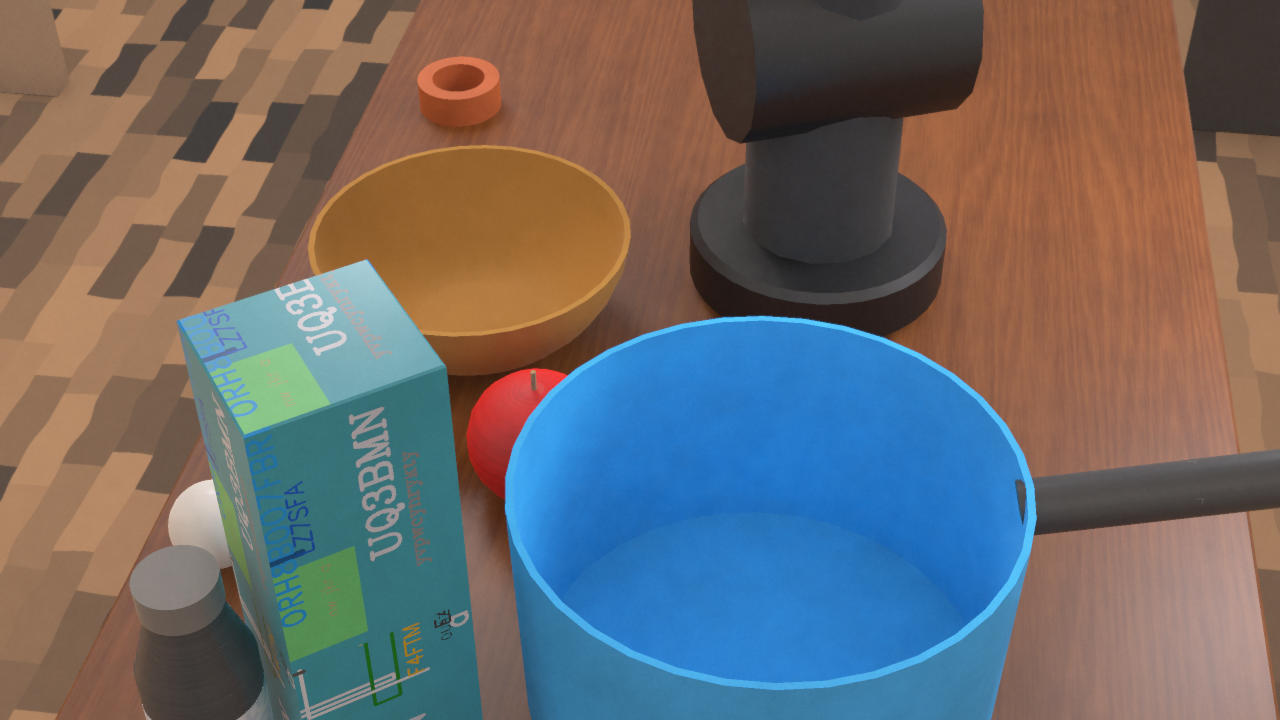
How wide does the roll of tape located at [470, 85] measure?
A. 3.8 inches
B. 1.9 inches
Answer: B
